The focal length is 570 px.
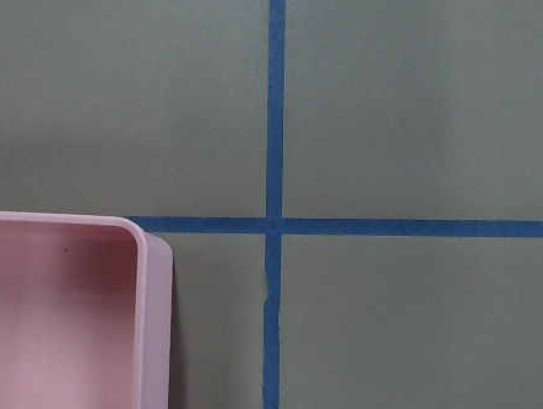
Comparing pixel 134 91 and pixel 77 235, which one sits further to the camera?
pixel 134 91

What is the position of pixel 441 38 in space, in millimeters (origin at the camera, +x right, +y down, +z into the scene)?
(107, -104, 363)

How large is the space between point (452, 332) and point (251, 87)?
0.196 meters

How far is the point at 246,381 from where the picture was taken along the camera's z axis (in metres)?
0.352

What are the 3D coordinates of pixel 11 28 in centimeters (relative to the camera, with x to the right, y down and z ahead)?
(-17.4, -11.7, 37.0)

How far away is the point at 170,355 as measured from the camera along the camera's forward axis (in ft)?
1.162

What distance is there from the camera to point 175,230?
35.9cm

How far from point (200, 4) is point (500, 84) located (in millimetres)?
197

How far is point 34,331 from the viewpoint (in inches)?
13.97

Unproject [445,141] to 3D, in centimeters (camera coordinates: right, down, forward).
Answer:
(10.8, -3.9, 35.9)

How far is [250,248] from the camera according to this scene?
1.173 ft

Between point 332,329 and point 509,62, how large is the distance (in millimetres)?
199

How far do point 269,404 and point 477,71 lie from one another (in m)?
0.244

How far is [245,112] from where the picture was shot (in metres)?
0.363

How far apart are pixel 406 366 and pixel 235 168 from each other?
16.1cm

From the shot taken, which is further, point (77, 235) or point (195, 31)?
point (195, 31)

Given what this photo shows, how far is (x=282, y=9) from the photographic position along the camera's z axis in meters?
0.367

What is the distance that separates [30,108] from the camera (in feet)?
1.202

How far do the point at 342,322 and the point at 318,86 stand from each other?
0.488 feet

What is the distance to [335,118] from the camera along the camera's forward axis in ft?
1.186
